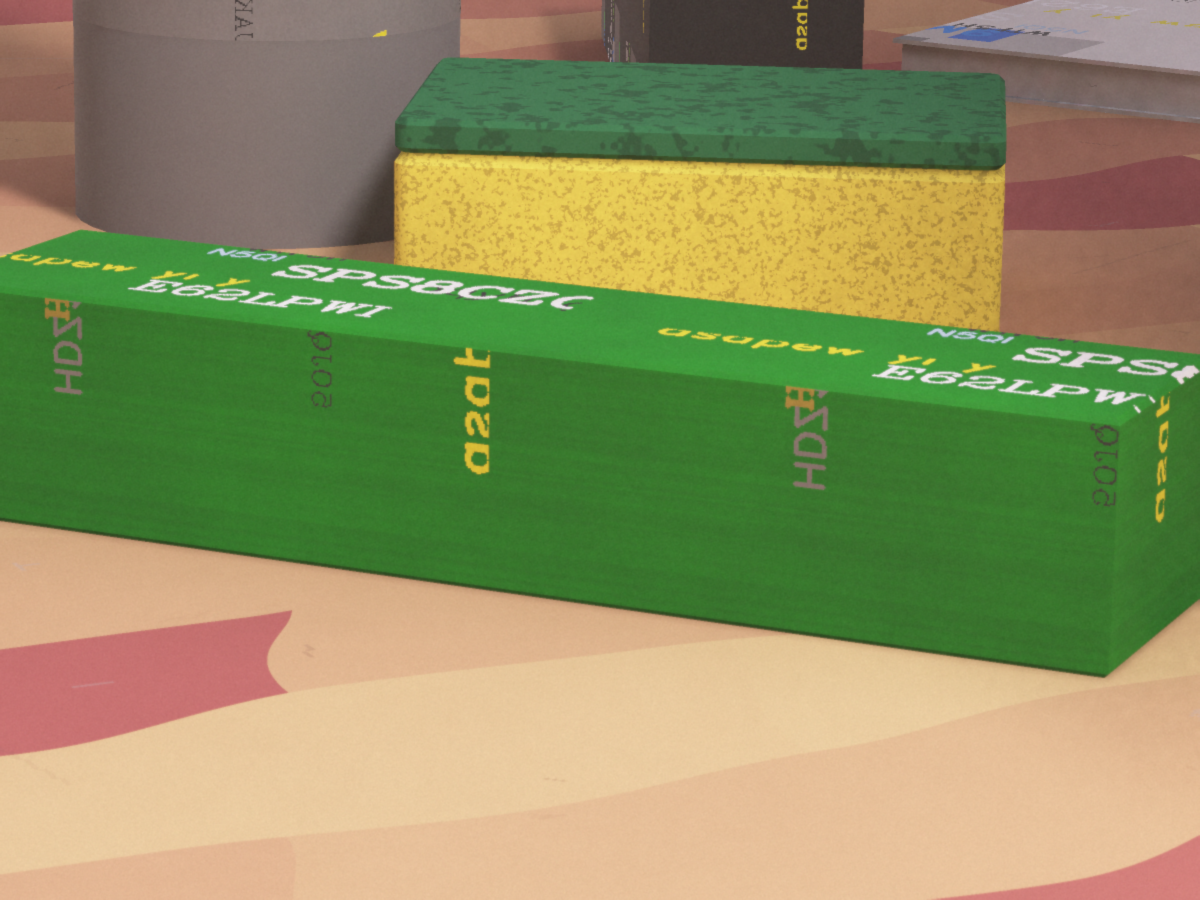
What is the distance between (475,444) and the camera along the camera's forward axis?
63.0 cm

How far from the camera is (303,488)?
25.30 inches

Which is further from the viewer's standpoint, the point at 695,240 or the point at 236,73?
the point at 236,73

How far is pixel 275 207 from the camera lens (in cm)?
85.9

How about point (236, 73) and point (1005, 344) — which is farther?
point (236, 73)

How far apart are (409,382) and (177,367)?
0.122ft

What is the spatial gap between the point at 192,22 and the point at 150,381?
0.215 metres

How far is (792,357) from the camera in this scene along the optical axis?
62.1 cm

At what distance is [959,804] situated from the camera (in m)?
0.547

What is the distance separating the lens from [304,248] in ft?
2.829

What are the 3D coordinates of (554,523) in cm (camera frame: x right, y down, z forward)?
(-0.6, 1.0, 62.7)

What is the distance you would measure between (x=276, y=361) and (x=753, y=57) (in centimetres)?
30.7

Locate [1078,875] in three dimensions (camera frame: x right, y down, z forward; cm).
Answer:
(5.5, 4.9, 52.3)

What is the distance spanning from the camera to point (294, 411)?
0.641 m

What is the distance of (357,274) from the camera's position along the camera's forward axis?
66.9 centimetres

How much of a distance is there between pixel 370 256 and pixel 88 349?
207mm

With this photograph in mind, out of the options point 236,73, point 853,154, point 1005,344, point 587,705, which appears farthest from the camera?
point 236,73

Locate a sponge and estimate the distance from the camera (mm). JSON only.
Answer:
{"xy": [713, 183], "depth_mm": 783}
